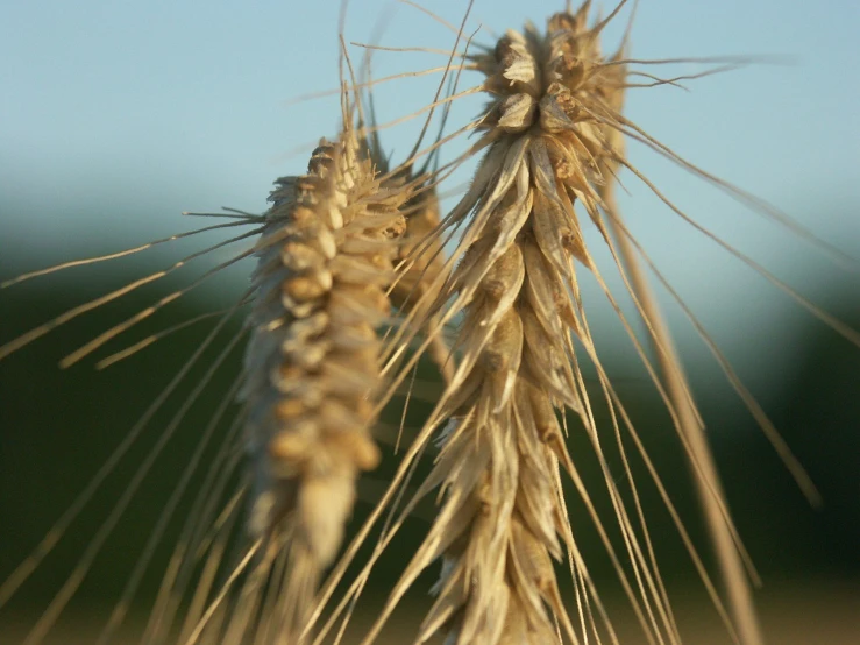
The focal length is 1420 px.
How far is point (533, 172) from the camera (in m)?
0.213
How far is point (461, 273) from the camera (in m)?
0.210
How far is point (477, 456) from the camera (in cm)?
20.7
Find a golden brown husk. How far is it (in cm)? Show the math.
Position in the image: (315, 361)
Edge pixels: (284, 640), (343, 134)
Size in the image = sqrt((343 - 284)**2 + (640 - 134)**2) = 509 px
Real size ~ 6.3 cm
Distance from the camera = focal length * real size / size in the image = 1420 * 6.3 / 509 = 17.6 cm
